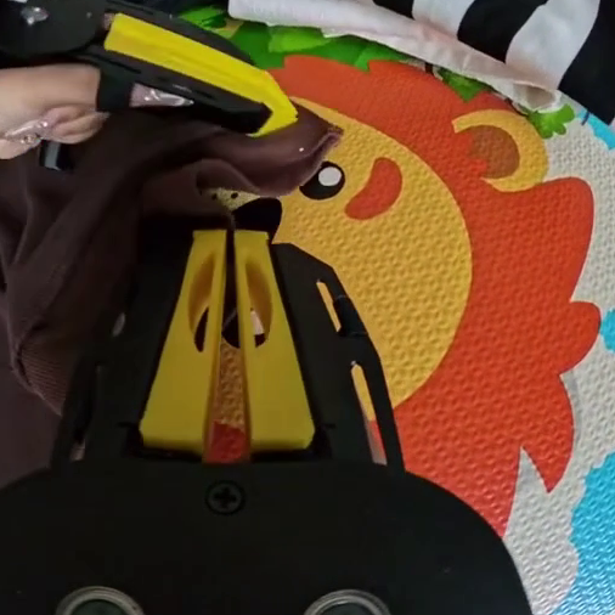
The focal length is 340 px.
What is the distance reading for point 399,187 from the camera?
0.743 ft

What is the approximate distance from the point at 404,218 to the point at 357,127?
88mm

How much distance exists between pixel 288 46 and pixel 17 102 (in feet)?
0.964

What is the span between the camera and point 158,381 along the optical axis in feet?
0.224

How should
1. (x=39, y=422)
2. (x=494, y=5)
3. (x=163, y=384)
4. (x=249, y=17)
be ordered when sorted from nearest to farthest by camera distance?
(x=163, y=384) → (x=494, y=5) → (x=39, y=422) → (x=249, y=17)

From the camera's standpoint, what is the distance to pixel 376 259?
8.48 inches

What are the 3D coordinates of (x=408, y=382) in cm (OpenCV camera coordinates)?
(5.8, 4.3, 19.5)

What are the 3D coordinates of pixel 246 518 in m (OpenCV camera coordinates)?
(-0.008, 0.034, 0.050)

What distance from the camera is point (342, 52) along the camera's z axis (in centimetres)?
27.3

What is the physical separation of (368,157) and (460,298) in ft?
0.388

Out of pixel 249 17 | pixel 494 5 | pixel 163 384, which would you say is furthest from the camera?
pixel 249 17

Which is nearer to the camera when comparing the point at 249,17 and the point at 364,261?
the point at 364,261

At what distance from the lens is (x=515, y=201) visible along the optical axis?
210mm

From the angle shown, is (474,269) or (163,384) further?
(474,269)

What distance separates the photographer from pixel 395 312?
20.6 centimetres

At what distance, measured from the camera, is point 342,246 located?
0.222 m

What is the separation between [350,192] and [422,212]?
2.01 inches

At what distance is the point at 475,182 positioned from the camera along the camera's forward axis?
0.715ft

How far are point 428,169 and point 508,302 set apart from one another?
10.4 centimetres

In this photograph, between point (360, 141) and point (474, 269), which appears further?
point (360, 141)

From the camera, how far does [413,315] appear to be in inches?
8.02

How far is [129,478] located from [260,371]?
3.6cm

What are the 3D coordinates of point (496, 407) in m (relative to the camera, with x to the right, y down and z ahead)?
(0.108, 0.059, 0.183)
